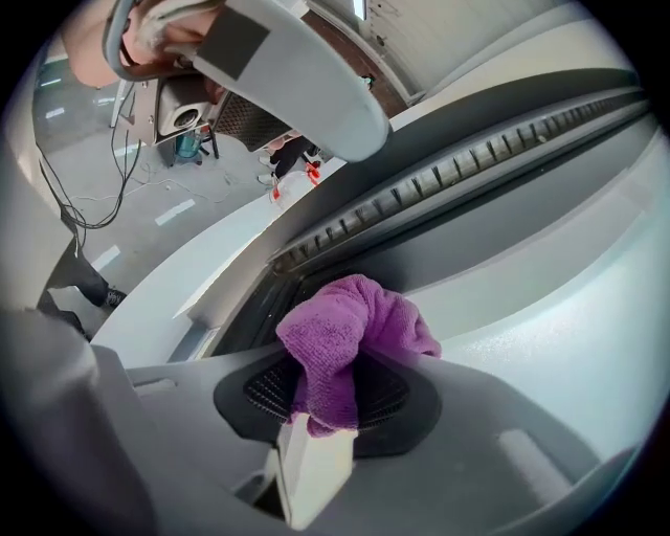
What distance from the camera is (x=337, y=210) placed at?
108 mm

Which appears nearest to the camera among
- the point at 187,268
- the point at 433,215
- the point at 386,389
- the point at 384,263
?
the point at 386,389

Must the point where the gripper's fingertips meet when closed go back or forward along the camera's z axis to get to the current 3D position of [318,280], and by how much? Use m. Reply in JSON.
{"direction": "forward", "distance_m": 0.029}

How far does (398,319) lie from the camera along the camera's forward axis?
102 millimetres

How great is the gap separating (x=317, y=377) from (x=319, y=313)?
0.037 metres

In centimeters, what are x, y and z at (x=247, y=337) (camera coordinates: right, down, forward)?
(-5.8, 5.2, 9.5)

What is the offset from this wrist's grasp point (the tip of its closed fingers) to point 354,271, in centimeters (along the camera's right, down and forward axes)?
(2.4, -4.6, 1.2)

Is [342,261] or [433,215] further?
[342,261]

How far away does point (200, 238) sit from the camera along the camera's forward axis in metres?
0.751

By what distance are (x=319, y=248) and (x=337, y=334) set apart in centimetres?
6.9

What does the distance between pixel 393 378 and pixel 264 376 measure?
61 millimetres

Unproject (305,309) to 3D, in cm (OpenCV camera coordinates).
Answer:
(-1.7, 2.9, 9.4)

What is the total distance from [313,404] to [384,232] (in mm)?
117

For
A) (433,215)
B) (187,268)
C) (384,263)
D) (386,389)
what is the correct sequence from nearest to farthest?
(386,389)
(433,215)
(384,263)
(187,268)

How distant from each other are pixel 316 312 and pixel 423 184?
0.098 meters

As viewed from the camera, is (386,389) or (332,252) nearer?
(386,389)

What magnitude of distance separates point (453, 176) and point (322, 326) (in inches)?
4.46

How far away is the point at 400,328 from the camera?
0.325ft

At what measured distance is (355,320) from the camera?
0.089 m

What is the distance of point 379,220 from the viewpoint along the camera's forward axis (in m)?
0.099

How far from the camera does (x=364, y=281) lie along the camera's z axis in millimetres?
112

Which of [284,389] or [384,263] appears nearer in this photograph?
[284,389]

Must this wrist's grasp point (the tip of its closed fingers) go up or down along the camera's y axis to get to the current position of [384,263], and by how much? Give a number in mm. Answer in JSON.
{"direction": "up", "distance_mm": 52}

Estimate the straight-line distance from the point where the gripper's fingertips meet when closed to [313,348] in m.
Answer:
0.029

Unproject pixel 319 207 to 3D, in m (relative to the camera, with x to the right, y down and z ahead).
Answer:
(-0.009, -0.040, 0.114)

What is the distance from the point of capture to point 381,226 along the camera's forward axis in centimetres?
9.9

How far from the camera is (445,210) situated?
0.083m
